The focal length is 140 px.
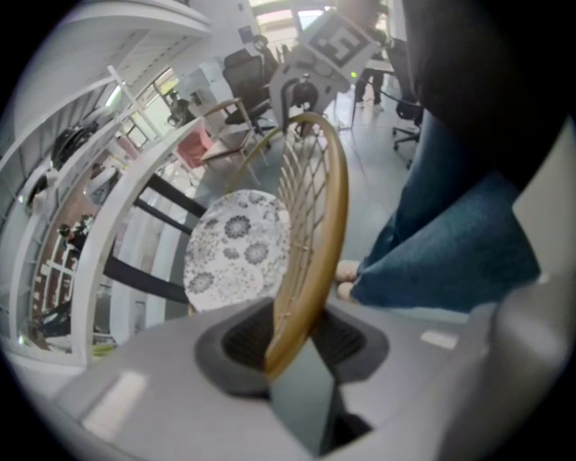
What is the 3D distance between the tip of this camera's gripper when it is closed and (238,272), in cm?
29.4

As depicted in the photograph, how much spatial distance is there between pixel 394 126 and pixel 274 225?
2.171 meters

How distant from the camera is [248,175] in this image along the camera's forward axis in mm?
1299

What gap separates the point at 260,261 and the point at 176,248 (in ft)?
3.970

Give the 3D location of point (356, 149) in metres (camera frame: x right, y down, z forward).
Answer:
(0.683, -0.815, 1.141)

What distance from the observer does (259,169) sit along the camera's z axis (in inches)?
50.70

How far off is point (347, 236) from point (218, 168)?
1.677 meters

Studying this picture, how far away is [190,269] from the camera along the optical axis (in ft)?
1.252

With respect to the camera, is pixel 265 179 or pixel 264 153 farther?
pixel 264 153

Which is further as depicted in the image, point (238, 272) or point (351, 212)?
point (351, 212)

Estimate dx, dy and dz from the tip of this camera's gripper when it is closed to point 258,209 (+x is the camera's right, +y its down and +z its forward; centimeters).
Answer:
(-10.0, -12.3, 30.1)

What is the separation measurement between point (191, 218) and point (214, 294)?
1.249 meters

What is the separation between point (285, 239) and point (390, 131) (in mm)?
1959

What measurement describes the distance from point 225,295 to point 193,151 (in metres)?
2.163

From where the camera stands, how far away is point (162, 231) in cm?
145.3

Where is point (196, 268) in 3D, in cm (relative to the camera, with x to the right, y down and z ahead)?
(-29.9, 12.2, 38.4)

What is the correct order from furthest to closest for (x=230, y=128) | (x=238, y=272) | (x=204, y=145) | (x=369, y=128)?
(x=230, y=128), (x=204, y=145), (x=369, y=128), (x=238, y=272)

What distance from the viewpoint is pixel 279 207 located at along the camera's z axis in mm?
383

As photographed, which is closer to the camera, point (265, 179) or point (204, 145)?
point (265, 179)

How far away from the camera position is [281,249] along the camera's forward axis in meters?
0.328

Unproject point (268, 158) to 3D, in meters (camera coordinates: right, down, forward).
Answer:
(-0.210, -0.781, 1.340)

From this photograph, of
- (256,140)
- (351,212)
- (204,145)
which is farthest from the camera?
(204,145)

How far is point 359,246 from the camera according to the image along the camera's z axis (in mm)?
776

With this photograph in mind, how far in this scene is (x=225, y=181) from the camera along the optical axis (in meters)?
1.353

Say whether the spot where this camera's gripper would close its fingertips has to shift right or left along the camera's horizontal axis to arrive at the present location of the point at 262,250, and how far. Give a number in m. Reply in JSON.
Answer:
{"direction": "left", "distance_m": 0.078}

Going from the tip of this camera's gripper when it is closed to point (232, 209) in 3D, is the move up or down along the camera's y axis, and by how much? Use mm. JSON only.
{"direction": "up", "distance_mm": 129}

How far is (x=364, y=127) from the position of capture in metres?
1.301
